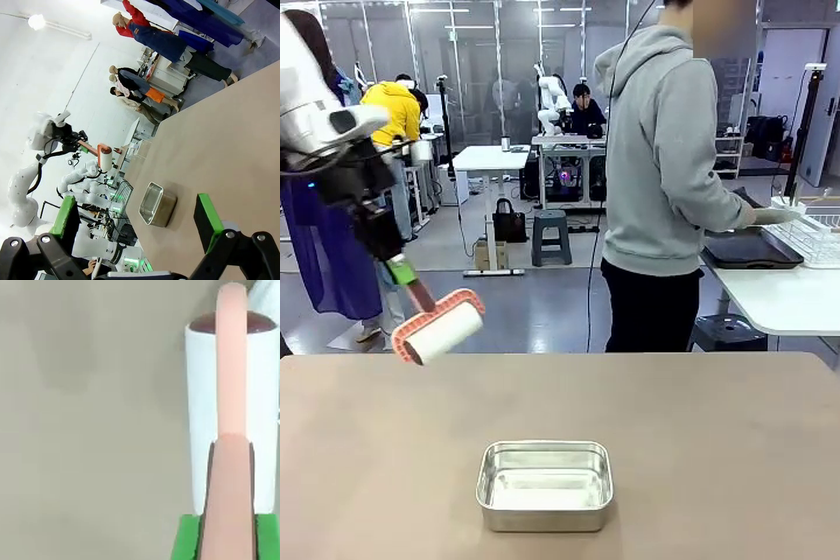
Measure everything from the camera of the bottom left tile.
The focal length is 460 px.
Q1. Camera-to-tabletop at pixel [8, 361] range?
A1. The depth is 17.3 in.

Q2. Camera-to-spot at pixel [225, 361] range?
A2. The depth is 6.8 in.

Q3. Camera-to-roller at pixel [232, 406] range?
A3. The depth is 6.9 in.

